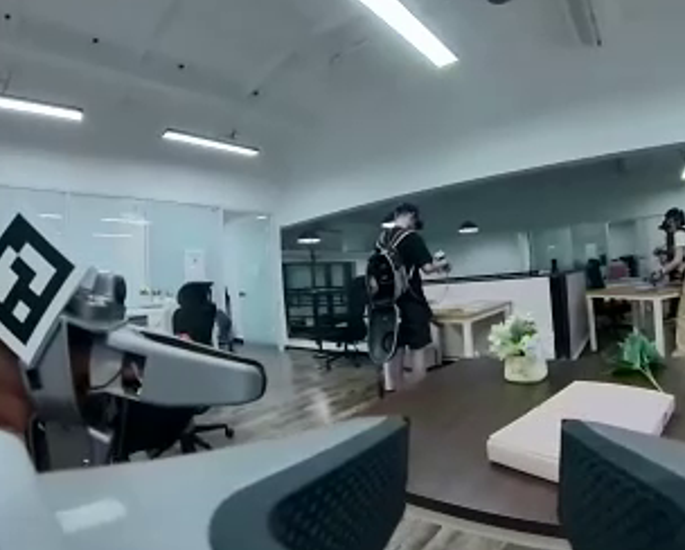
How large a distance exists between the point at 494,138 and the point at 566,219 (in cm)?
224.4

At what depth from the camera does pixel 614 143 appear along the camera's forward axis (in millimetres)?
2273

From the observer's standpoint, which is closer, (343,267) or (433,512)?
(433,512)

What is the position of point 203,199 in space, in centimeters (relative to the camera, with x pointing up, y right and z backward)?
(112.8, -220.0, -553.9)

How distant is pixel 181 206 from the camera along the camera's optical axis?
5359 mm

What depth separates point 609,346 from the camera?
3050 millimetres

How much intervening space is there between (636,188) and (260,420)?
5.772 meters

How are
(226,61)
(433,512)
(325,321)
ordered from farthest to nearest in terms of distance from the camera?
(325,321)
(226,61)
(433,512)

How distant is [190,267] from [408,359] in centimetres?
399.7

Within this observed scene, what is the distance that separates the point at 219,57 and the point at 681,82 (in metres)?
4.925

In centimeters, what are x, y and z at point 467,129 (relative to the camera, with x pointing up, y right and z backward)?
(166.7, 131.9, -347.5)

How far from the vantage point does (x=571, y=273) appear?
115.37 inches

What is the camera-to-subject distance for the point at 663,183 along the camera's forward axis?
3.422 m

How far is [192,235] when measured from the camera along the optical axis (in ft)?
17.864

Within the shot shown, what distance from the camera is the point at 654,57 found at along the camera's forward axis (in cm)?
187.2

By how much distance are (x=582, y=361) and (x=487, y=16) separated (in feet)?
10.826

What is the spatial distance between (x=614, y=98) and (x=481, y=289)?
7.909 ft

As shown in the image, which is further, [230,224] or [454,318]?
[230,224]

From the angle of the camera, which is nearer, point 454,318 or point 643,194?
point 454,318

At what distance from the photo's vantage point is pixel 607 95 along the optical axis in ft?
7.472

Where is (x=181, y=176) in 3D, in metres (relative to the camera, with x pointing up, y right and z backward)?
(1.420, -2.513, -5.326)

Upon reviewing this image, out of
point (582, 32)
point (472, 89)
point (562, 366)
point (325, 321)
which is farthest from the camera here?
point (325, 321)

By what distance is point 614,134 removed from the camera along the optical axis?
2264 mm
